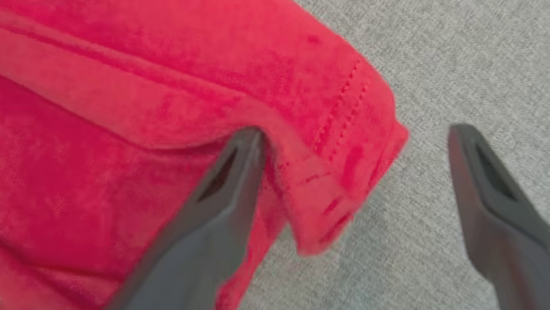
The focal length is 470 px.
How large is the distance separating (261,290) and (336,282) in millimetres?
25

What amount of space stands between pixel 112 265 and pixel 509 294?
0.337ft

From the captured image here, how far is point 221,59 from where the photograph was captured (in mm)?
125

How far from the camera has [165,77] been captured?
12.4cm

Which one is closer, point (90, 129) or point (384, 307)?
point (90, 129)

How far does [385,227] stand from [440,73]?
57 mm

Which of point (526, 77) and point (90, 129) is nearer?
point (90, 129)

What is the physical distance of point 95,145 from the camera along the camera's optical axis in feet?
0.442

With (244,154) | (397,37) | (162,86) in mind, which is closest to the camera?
(244,154)

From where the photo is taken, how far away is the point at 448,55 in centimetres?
15.7

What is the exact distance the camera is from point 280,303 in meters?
0.156

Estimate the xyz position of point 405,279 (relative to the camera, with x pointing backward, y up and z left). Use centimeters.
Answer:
(-16.0, -4.2, -4.5)

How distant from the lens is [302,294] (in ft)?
0.513

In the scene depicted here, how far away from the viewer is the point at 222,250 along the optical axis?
8.6cm

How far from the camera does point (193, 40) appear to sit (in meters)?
0.124

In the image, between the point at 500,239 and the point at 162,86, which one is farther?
the point at 162,86

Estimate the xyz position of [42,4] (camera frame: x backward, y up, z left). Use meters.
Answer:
(-0.120, 0.038, 0.058)

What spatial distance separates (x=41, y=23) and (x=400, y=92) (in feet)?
0.352

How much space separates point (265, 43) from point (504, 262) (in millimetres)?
80

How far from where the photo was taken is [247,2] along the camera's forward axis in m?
0.123

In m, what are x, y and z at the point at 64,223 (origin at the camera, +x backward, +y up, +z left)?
(-0.135, -0.018, 0.056)

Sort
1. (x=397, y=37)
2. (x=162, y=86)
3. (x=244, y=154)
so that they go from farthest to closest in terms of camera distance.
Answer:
(x=397, y=37) > (x=162, y=86) > (x=244, y=154)
